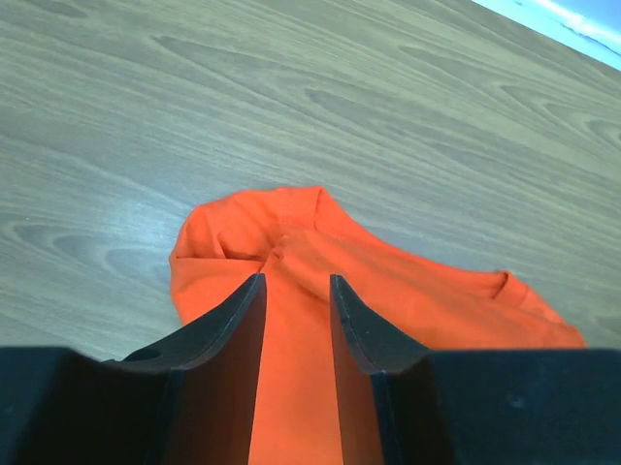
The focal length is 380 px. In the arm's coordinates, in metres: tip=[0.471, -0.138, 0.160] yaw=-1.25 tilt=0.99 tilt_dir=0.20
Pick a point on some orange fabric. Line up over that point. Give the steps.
Orange fabric: at (289, 234)
Spot straight below the gripper: (272, 281)
Gap right in the image ≈ 0.010 m
Gap up in the image ≈ 0.030 m
Image right, in the arm's axes = (cos(yaw), sin(yaw)) = (cos(-1.25), sin(-1.25)) = (0.315, -0.949)
Image up, in the arm's axes = (-sin(yaw), cos(yaw)) = (0.949, 0.315)
Move = gap right * image right + gap up * image up = 0.010 * (0.315, -0.949) + 0.030 * (0.949, 0.315) = (0.032, 0.000) m
New position = tip + move = (0.471, -0.138) + (0.032, 0.000) = (0.503, -0.138) m
Distance to move = sqrt(0.032^2 + 0.000^2) = 0.032 m
Lined up already (within 0.02 m)? 0.032 >= 0.02, so no
